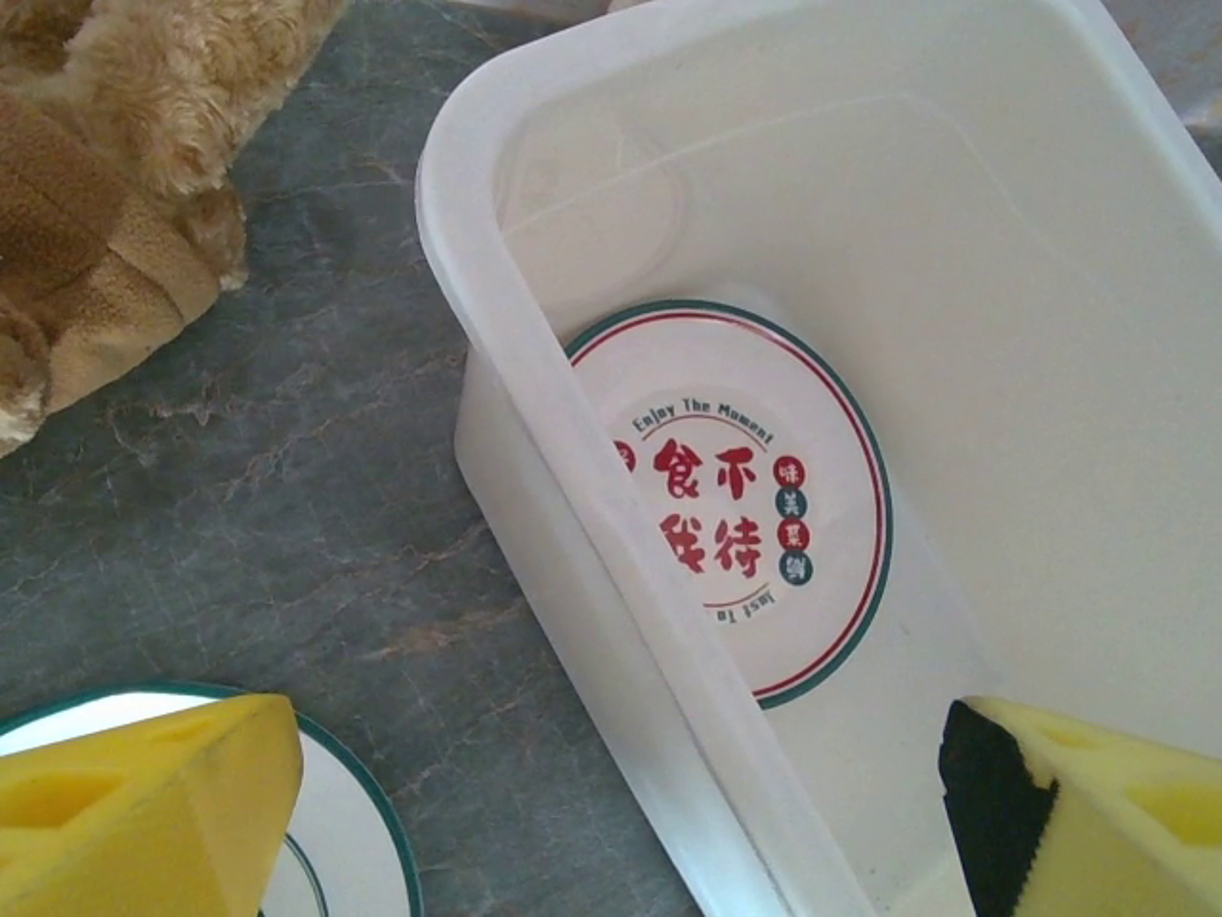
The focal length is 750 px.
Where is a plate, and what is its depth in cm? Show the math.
Location: (745, 440)
Opposite edges: (669, 300), (855, 646)
Size in the image = sqrt((855 - 669)**2 + (646 - 300)**2) = 393 px
True size ~ 17.4 cm
Distance = focal length * true size / size in the image = 750 * 17.4 / 393 = 33.2 cm
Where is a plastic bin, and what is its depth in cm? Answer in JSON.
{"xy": [957, 190], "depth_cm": 28.6}
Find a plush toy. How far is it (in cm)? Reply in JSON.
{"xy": [134, 100], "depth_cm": 21.7}
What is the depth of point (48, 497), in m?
0.270
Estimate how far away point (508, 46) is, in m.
0.381
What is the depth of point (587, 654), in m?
0.267
